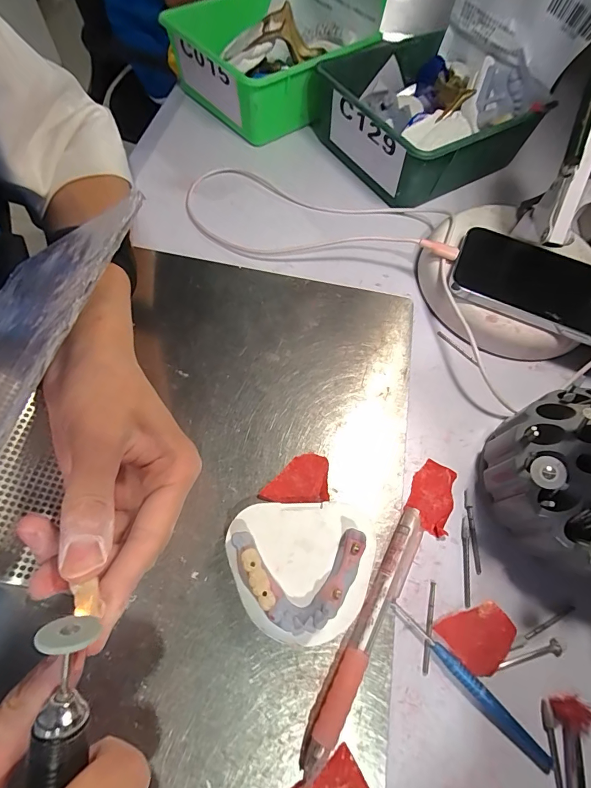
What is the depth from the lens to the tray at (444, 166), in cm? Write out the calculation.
Edge pixels: (336, 57), (488, 175)
Real size parallel to the image plane ≈ 19.0 cm
Apparent size = √((488 − 336)² + (175 − 57)²) = 192 px
Focal length ≈ 380 px
Depth = focal length × real size / apparent size = 380 × 19.0 / 192 = 37.6 cm
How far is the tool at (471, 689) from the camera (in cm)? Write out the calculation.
Edge pixels: (394, 603), (550, 772)
Real size parallel to the image plane ≈ 11.7 cm
Apparent size = √((550 − 394)² + (772 − 603)²) = 230 px
Depth = focal length × real size / apparent size = 380 × 11.7 / 230 = 19.3 cm
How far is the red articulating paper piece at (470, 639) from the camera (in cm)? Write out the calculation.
Edge pixels: (441, 617), (495, 672)
Real size parallel to the image plane ≈ 4.2 cm
Apparent size = √((495 − 441)² + (672 − 617)²) = 77 px
Depth = focal length × real size / apparent size = 380 × 4.2 / 77 = 20.7 cm
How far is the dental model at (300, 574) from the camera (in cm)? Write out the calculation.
Edge pixels: (226, 557), (375, 557)
Real size parallel to the image plane ≈ 7.8 cm
Apparent size = 375 − 226 = 149 px
Depth = focal length × real size / apparent size = 380 × 7.8 / 149 = 19.9 cm
